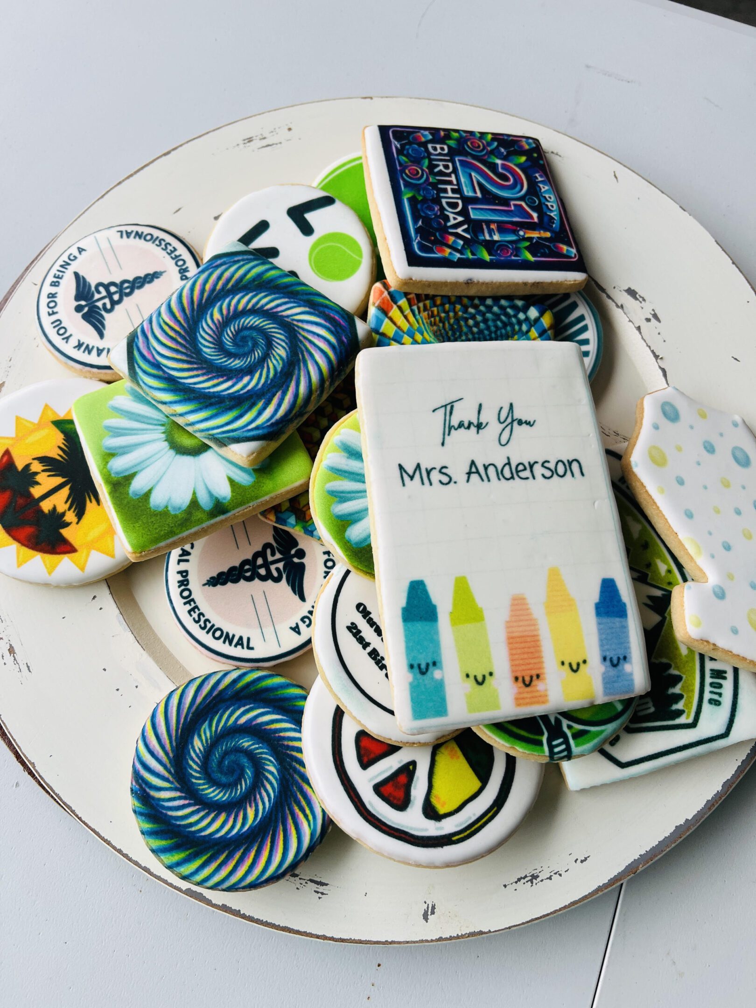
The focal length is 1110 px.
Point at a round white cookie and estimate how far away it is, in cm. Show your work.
Pixel: (416, 788)
Endpoints: (304, 754), (520, 821)
Size in the image = sqrt((520 - 304)**2 + (821 - 754)**2) = 226 px
Actual size ~ 6.4 cm
Depth = focal length * actual size / size in the image = 1110 * 6.4 / 226 = 31.4 cm
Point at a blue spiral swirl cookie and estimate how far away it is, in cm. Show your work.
Pixel: (240, 353)
Endpoints: (121, 373), (365, 331)
Size in the image = sqrt((365 - 121)**2 + (373 - 331)**2) = 248 px
Actual size ~ 7.4 cm
Depth = focal length * actual size / size in the image = 1110 * 7.4 / 248 = 33.1 cm
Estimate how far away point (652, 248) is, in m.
0.385
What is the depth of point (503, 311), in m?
0.355
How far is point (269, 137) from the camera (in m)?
0.398
